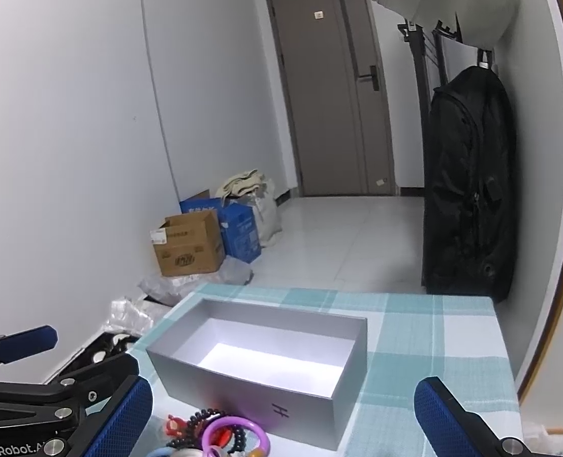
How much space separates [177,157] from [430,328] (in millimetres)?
1460

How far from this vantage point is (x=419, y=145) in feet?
7.404

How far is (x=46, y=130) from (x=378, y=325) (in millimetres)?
1170

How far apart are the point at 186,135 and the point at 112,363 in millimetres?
1598

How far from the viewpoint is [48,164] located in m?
0.863

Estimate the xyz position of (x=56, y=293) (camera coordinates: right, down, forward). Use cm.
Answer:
(-79.9, 19.1, 88.6)

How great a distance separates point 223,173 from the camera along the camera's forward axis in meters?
1.893

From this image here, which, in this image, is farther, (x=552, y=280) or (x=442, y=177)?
(x=442, y=177)

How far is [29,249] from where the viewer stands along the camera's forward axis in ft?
2.624

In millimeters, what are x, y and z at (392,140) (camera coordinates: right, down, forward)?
(868, -733, 2342)

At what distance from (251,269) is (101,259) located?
735 mm

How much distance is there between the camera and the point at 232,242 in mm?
1466

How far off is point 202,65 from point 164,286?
51.06 inches

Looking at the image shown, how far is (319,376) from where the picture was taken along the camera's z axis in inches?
10.73

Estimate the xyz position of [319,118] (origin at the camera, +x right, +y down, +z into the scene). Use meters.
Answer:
(0.314, -0.942, 2.523)

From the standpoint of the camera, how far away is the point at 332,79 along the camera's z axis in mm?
2353

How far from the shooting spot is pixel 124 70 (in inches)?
44.98

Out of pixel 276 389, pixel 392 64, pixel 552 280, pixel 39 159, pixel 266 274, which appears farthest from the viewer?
pixel 392 64

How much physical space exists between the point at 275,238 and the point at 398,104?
4.735 feet

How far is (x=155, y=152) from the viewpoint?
4.474ft

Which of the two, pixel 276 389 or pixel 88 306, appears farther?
pixel 88 306

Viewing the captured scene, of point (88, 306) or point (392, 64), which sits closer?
point (88, 306)

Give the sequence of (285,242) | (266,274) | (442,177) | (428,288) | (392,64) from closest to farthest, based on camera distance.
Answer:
(442,177) → (428,288) → (266,274) → (285,242) → (392,64)
